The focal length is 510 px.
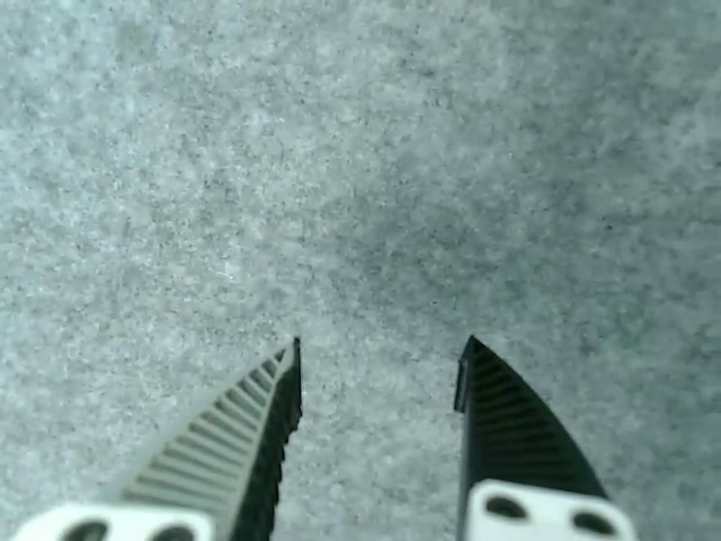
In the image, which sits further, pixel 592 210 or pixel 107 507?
pixel 592 210

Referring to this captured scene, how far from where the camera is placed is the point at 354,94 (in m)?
0.133

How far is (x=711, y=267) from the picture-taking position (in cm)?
14.0

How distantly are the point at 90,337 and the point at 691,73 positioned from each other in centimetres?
17.7

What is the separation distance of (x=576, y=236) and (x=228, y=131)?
97 mm

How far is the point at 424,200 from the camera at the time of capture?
136 millimetres

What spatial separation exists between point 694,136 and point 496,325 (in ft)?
0.230

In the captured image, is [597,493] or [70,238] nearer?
[597,493]

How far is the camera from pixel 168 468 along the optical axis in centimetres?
8.1

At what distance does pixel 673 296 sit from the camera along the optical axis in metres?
0.141

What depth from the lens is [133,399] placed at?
154mm

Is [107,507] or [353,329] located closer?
[107,507]

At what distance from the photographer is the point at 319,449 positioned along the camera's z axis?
15.2 cm

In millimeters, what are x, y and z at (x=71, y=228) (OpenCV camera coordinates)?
(-78, -10, 145)

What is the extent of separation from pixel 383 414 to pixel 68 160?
0.114 meters

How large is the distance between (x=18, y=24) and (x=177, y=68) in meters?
0.045

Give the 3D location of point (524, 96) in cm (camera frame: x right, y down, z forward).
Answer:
(4.4, -4.2, 13.0)

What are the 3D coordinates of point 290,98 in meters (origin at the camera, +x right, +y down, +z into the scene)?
(-0.015, -0.043, 0.134)

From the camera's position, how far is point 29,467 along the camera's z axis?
159mm

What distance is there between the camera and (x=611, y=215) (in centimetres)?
13.6

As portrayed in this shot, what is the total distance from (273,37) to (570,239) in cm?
9.4
